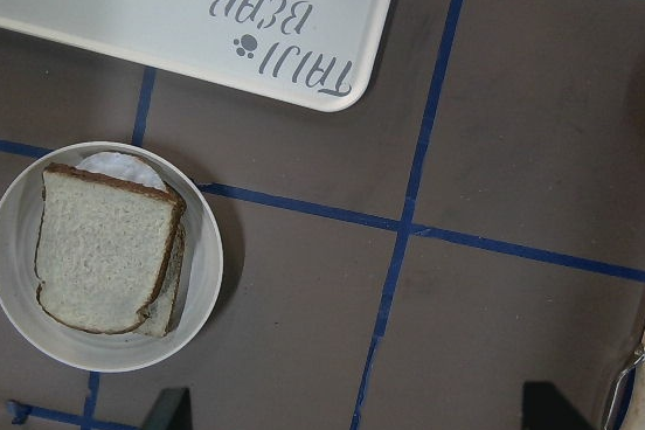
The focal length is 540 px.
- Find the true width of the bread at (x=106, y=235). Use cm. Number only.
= 10.7
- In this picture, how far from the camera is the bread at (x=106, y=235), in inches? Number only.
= 17.3
